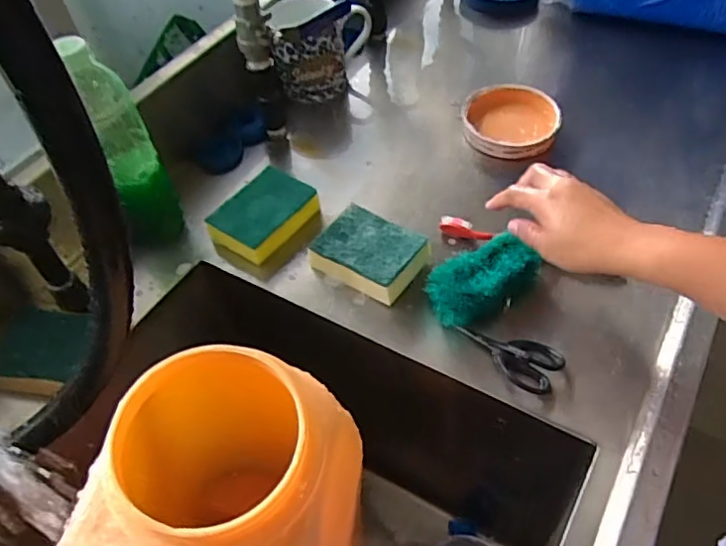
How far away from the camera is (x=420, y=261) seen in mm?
591

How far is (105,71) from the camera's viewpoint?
0.536m

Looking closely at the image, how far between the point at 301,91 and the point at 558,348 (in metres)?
0.457

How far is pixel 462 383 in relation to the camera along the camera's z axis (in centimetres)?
51.5

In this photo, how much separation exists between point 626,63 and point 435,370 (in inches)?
21.44

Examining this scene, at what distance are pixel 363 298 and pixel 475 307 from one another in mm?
112

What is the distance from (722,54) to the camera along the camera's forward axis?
78.9cm

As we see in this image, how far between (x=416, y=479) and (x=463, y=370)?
0.312 metres

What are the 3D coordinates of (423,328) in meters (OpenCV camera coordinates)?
(0.057, 0.052, 0.557)

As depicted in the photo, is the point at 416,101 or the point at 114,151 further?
the point at 416,101

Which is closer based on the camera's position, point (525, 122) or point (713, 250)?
point (713, 250)

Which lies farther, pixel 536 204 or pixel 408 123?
pixel 408 123

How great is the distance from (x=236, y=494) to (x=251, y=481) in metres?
0.019

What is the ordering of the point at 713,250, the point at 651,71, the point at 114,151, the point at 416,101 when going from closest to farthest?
the point at 713,250, the point at 114,151, the point at 651,71, the point at 416,101

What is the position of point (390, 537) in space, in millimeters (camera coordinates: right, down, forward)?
(37, 358, 788)

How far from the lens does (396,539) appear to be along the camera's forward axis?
30.79 inches

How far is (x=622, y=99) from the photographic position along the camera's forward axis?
0.753m

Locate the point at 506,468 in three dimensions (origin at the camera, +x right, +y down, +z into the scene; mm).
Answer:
(169, 229, 681)

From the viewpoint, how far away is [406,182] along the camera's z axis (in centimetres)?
68.0

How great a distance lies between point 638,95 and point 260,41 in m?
0.477

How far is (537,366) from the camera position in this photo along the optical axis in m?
0.511

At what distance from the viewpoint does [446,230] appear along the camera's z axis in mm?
619

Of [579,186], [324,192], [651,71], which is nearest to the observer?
[579,186]
